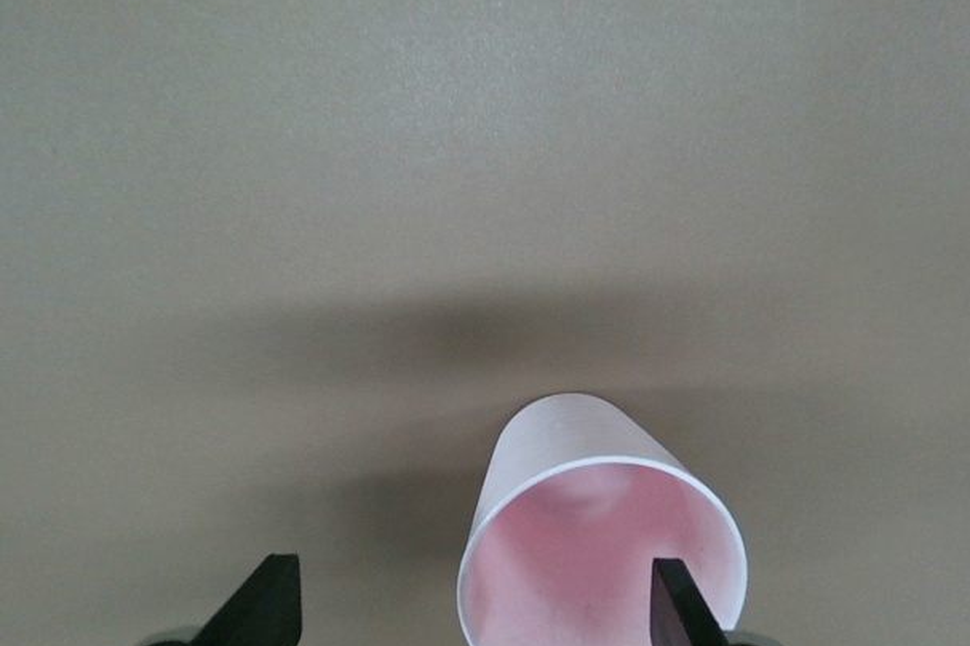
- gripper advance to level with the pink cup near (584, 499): 0.075 metres
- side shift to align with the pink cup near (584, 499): right: 0.036 metres
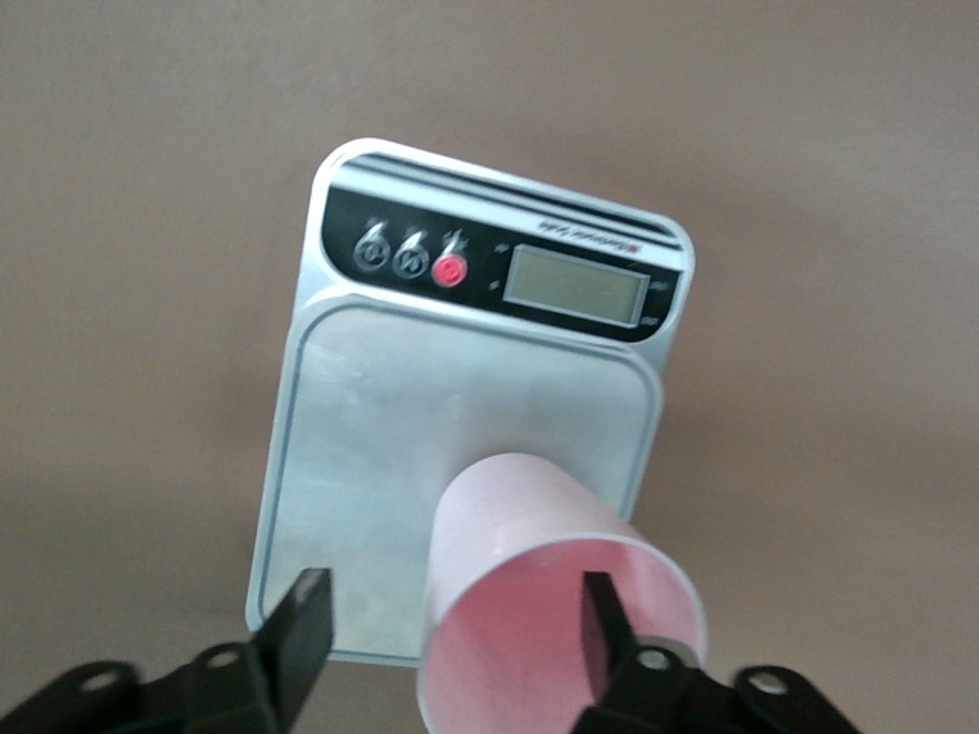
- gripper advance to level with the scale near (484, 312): 0.067 metres
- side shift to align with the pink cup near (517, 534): right: 0.016 metres
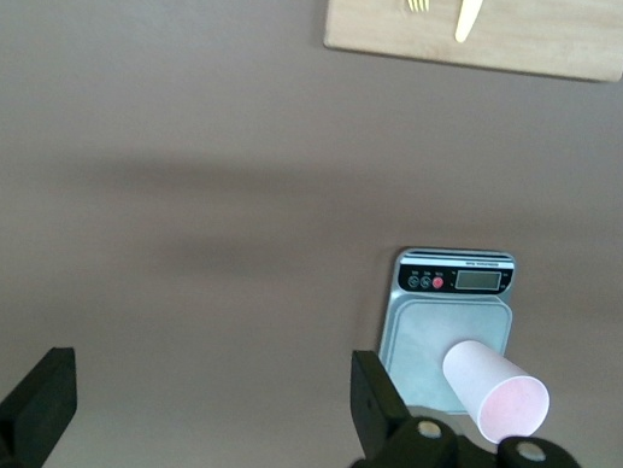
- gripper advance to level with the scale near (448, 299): 0.341 metres
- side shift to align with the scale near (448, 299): right: 0.235 metres
